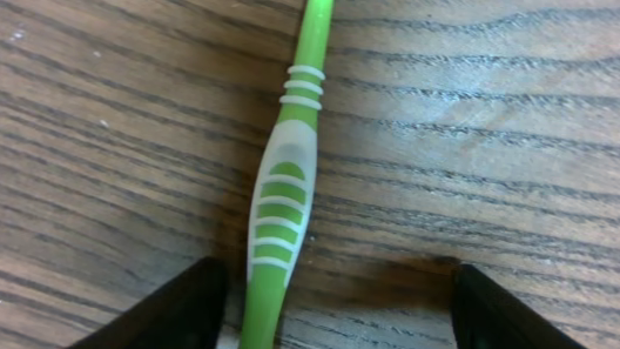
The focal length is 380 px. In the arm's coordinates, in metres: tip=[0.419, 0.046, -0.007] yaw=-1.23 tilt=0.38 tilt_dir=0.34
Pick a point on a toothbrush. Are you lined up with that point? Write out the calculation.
Toothbrush: at (284, 185)
Spot straight below the gripper: (332, 277)
Offset right in the image ≈ -0.010 m
Offset up in the image ≈ 0.026 m
Image right, in the arm's axes = (cos(yaw), sin(yaw)) = (cos(-1.23), sin(-1.23)) = (0.334, -0.942)
Image up, in the arm's axes = (-sin(yaw), cos(yaw)) = (0.942, 0.334)
Move = offset right · image right + offset up · image up = -0.010 · (0.334, -0.942) + 0.026 · (0.942, 0.334) = (0.021, 0.018) m
New position = tip + move = (0.419, 0.046) + (0.021, 0.018) = (0.440, 0.064) m
Distance to move = √(0.021² + 0.018²) = 0.028 m
Lined up (within 0.02 m)? 0.028 ≥ 0.02, so no
